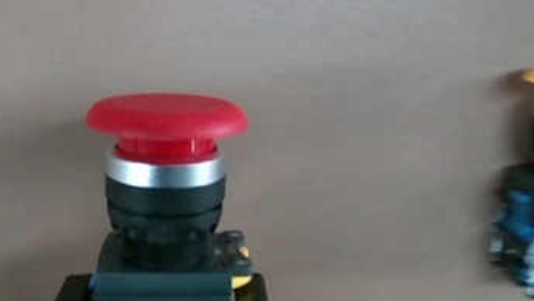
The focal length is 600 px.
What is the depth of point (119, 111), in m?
0.140
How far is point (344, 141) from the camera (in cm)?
21.9
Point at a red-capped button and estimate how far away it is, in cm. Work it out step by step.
Pixel: (159, 128)
Opposite edges: (91, 128), (246, 128)
Apparent span = 246 − 91 = 155 px
Physical span ≈ 3.7 cm
Depth = focal length × physical span / apparent span = 600 × 3.7 / 155 = 14.3 cm
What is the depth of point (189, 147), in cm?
13.8
